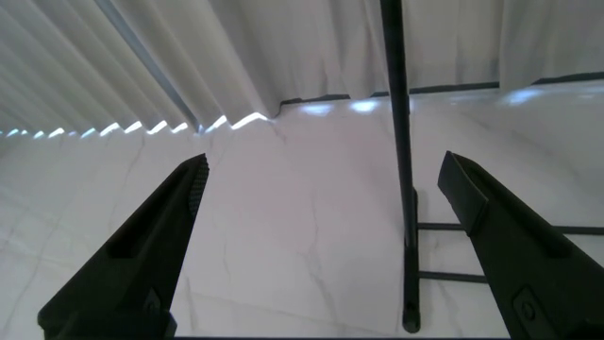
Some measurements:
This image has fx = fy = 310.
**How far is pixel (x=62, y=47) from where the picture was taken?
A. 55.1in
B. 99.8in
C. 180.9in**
A.

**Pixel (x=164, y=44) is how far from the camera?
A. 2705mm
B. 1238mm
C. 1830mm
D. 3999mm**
B.

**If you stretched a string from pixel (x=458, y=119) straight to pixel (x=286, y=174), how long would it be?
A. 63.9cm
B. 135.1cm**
A.

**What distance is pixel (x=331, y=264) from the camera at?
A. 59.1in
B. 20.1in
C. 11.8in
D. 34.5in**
D.

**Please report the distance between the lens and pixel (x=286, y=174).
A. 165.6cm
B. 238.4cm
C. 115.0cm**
C.

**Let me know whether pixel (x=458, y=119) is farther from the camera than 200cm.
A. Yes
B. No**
B.

